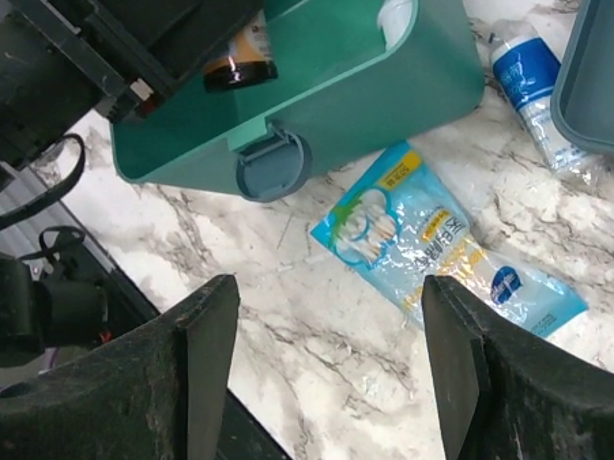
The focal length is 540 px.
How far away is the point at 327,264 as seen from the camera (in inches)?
15.66

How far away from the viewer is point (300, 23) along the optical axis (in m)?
0.425

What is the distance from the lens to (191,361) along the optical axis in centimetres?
10.6

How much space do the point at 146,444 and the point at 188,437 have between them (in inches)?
0.85

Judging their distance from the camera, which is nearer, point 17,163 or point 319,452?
point 17,163

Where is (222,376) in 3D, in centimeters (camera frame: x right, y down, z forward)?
(-2.0, 3.5, 13.2)

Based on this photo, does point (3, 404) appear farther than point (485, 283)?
No

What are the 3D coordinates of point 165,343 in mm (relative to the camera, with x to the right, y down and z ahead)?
(-25, 20, 97)

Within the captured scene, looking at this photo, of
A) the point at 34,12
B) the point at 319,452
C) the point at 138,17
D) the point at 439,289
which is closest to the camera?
the point at 439,289

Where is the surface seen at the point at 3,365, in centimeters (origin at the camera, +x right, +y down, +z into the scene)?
(-24.4, 10.9, 45.5)

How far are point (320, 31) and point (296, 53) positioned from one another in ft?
0.088

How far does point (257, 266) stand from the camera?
0.437 m

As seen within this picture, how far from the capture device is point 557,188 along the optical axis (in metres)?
0.305

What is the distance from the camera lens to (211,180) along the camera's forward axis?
14.17 inches

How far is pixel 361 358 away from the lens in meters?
0.376

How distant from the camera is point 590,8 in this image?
0.258 meters

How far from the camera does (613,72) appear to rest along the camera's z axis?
10.66 inches

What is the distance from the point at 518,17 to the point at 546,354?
30.0cm

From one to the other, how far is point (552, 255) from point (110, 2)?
27.2 centimetres

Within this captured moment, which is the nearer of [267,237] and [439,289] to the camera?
[439,289]

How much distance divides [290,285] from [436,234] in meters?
0.136

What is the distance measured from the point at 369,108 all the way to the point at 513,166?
0.337ft

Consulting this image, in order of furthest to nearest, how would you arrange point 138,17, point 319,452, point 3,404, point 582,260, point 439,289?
point 319,452, point 582,260, point 138,17, point 439,289, point 3,404
